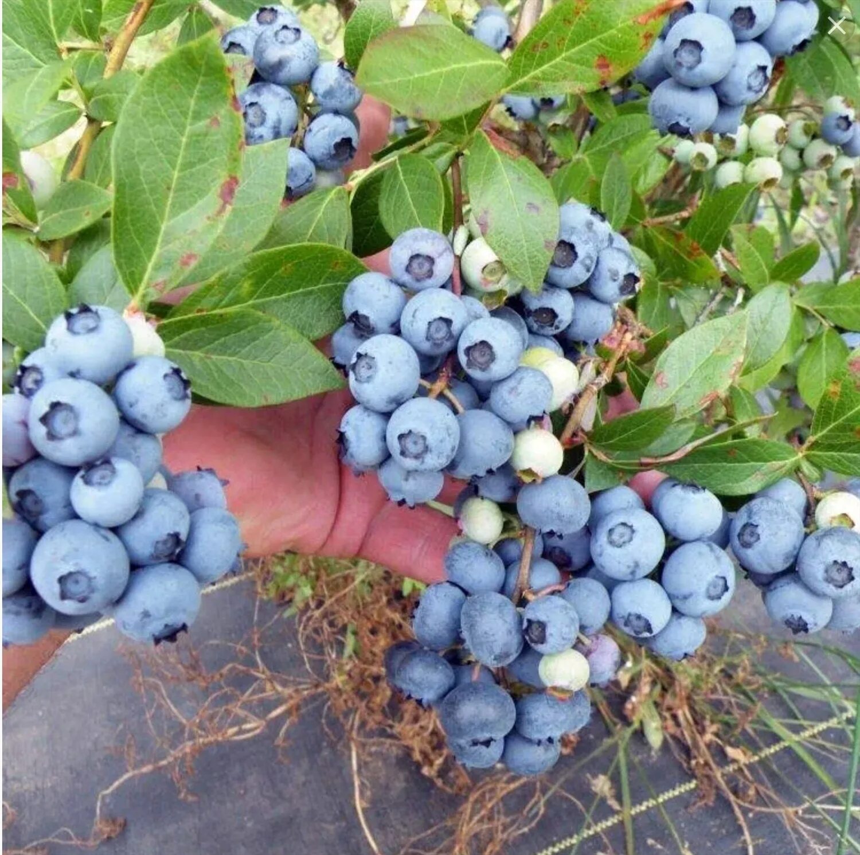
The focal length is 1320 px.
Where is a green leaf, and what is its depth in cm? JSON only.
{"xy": [175, 168], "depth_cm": 28.0}
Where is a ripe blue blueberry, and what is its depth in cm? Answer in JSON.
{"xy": [79, 567], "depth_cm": 25.5}
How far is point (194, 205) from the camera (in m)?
0.284
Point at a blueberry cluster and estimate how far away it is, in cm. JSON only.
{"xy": [561, 614], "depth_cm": 31.8}
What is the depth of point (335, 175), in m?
0.364
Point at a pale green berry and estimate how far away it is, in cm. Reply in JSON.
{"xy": [536, 452], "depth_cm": 31.8}
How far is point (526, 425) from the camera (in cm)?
31.9
